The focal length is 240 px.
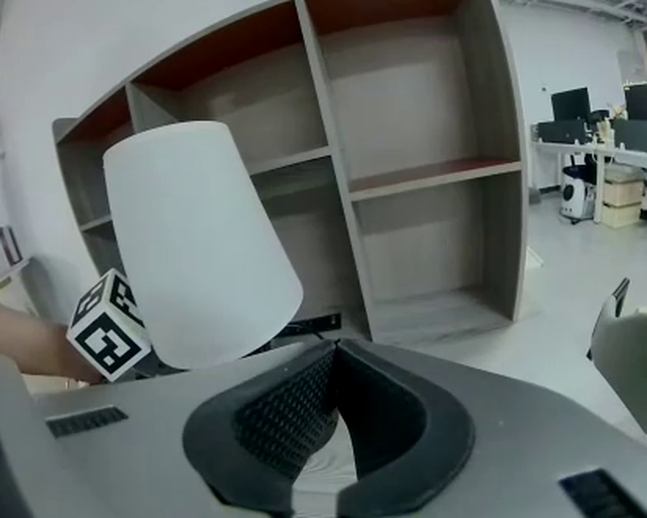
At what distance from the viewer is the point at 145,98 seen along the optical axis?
0.322 metres

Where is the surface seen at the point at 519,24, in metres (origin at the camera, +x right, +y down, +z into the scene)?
(2.512, -2.930, 1.535)

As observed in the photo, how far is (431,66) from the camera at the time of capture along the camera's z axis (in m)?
0.311

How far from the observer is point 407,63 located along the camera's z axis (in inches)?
12.48

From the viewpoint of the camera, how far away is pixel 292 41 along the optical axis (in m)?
0.318

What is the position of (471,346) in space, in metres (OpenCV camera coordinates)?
(0.253, 0.160, 0.367)

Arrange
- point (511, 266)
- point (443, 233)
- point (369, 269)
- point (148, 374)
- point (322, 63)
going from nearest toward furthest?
point (148, 374)
point (322, 63)
point (511, 266)
point (443, 233)
point (369, 269)

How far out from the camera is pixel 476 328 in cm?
39.3

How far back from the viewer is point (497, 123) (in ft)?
0.898

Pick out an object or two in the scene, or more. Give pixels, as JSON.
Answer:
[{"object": "shade", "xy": [197, 240]}]

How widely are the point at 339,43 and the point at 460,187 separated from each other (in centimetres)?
35.8

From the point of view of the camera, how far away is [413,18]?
27.1 centimetres

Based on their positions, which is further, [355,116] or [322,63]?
[355,116]

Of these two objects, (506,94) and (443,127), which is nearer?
(506,94)

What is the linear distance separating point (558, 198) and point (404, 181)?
356.2 centimetres

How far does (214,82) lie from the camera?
0.381m

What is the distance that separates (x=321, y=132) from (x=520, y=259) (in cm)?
41.2

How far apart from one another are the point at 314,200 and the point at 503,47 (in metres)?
0.406
